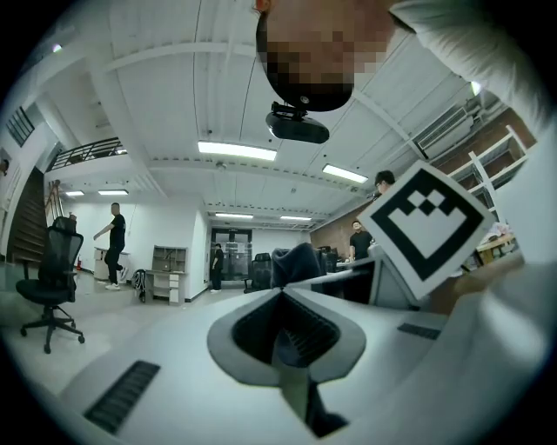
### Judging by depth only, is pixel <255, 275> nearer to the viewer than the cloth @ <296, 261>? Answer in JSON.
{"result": false}

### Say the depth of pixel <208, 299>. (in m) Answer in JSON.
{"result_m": 3.049}

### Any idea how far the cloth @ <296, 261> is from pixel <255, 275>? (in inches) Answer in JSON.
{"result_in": 113.7}

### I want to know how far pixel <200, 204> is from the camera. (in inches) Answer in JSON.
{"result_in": 145.9}

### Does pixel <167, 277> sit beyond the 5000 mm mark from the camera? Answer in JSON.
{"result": false}

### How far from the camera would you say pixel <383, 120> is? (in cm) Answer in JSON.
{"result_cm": 159.2}

